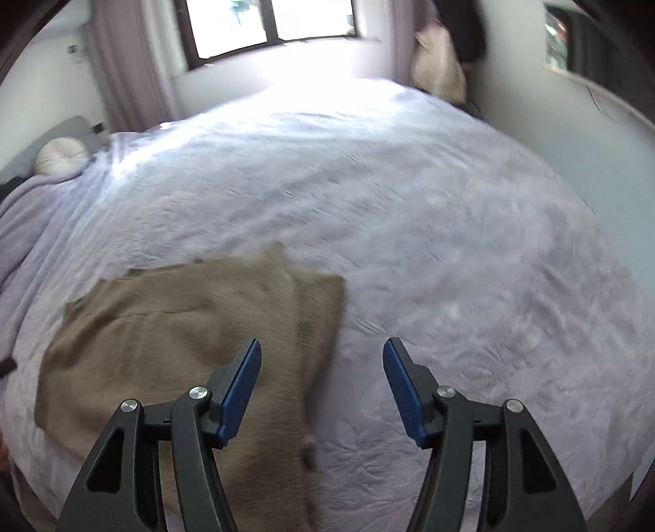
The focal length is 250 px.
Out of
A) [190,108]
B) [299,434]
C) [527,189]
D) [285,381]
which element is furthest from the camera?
[190,108]

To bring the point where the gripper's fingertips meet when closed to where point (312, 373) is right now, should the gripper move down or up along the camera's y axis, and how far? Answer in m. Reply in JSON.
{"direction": "down", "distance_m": 0.030}

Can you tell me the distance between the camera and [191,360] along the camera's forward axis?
7.50 inches

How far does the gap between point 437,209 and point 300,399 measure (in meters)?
0.26

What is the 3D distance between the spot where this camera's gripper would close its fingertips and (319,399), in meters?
0.06

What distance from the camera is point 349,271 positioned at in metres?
0.24

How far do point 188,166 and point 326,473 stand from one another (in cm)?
65.7

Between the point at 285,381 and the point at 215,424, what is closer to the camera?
the point at 215,424

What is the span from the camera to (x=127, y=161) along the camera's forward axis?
794mm

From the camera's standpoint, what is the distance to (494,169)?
32.0 centimetres

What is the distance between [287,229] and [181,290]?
0.14 metres

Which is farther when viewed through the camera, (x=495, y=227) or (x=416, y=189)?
(x=416, y=189)

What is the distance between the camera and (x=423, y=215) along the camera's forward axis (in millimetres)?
278

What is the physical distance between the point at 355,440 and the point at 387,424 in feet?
0.08

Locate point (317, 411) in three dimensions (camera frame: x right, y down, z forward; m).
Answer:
(-0.002, 0.093, 0.161)

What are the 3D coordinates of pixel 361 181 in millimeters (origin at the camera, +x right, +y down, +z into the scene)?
(59, -142, 339)

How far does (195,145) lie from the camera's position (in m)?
0.65

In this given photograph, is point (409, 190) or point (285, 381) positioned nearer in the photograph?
point (285, 381)

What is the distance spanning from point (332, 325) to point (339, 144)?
1.183 ft

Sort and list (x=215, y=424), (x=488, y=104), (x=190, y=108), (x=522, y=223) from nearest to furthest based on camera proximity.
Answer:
(x=215, y=424), (x=522, y=223), (x=488, y=104), (x=190, y=108)

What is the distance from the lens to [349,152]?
39.4 centimetres

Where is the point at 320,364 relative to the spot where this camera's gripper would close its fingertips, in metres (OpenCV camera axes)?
(-0.001, 0.026, 0.050)

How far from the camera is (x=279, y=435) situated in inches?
5.37

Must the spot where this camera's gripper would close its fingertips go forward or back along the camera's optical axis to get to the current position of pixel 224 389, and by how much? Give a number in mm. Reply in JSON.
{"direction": "back", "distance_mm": 51}

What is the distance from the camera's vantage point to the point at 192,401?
0.227 feet

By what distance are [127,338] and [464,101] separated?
1808 millimetres

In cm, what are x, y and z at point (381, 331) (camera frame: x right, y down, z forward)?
(4.8, 4.1, 19.4)
